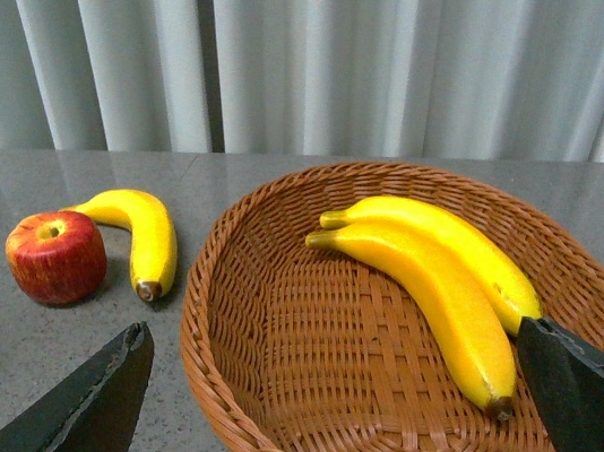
How far into the scene is pixel (533, 298), counting from the camera (metres)? 0.301 meters
Is distance camera to pixel (32, 374) smaller than 0.14 meters? (yes/no) No
i need the depth for pixel (249, 351)
Report lengths in metres. 0.284 meters
camera distance: pixel (281, 331) less than pixel (430, 451)? (yes/no) No
how far behind pixel (0, 309), depth-wise, is pixel (459, 164) (metres)? 0.291 meters
